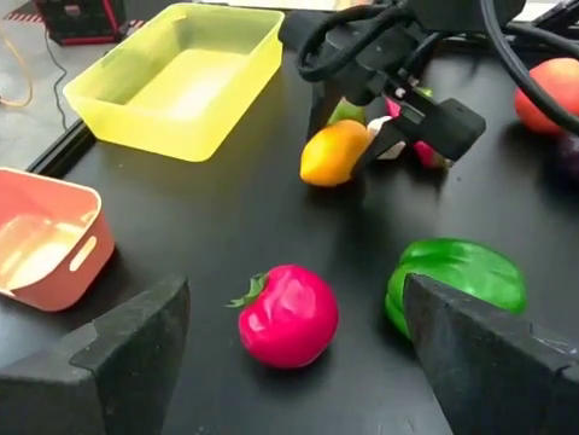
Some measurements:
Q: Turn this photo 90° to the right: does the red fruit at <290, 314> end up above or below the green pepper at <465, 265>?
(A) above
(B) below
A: (A)
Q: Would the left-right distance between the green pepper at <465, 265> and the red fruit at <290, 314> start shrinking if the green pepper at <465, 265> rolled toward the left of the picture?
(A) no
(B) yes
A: (B)
